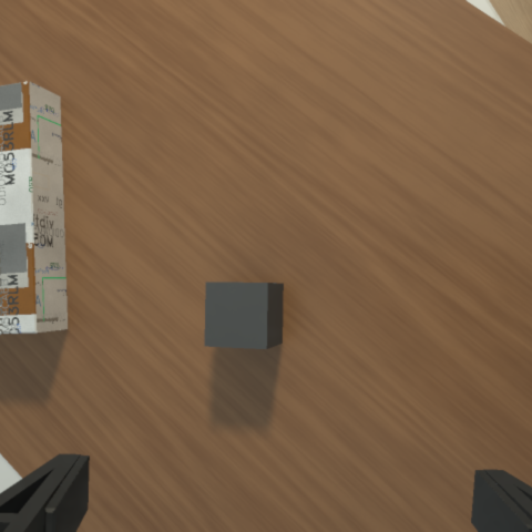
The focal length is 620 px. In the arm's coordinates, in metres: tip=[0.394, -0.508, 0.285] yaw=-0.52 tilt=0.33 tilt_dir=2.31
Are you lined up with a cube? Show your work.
Cube: pixel (244, 315)
Going straight down, the gripper lands at: (385, 353)
Gap right in the image: about -0.073 m
Gap up in the image: about 0.018 m
Image right, in the arm's axes = (cos(yaw), sin(yaw)) = (cos(-0.52), sin(-0.52)) = (0.868, -0.497)
Image up, in the arm's axes = (-sin(yaw), cos(yaw)) = (0.497, 0.868)
Move = gap right * image right + gap up * image up = -0.073 * (0.868, -0.497) + 0.018 * (0.497, 0.868) = (-0.054, 0.052) m
Goal = tip + move = (0.394, -0.508) + (-0.054, 0.052) = (0.340, -0.456) m
Distance to move = sqrt((-0.054)^2 + 0.052^2) = 0.075 m
Lined up (within 0.02 m)? 0.075 >= 0.02, so no
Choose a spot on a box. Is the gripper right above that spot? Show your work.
Box: pixel (0, 211)
Going straight down, the gripper lands at: (385, 353)
Gap right in the image: about -0.234 m
Gap up in the image: about 0.072 m
Image right, in the arm's axes = (cos(yaw), sin(yaw)) = (cos(-0.52), sin(-0.52)) = (0.868, -0.497)
Image up, in the arm's axes = (-sin(yaw), cos(yaw)) = (0.497, 0.868)
Move = gap right * image right + gap up * image up = -0.234 * (0.868, -0.497) + 0.072 * (0.497, 0.868) = (-0.167, 0.179) m
Goal = tip + move = (0.394, -0.508) + (-0.167, 0.179) = (0.227, -0.329) m
Distance to move = sqrt((-0.167)^2 + 0.179^2) = 0.245 m
Lined up (within 0.02 m)? 0.245 >= 0.02, so no
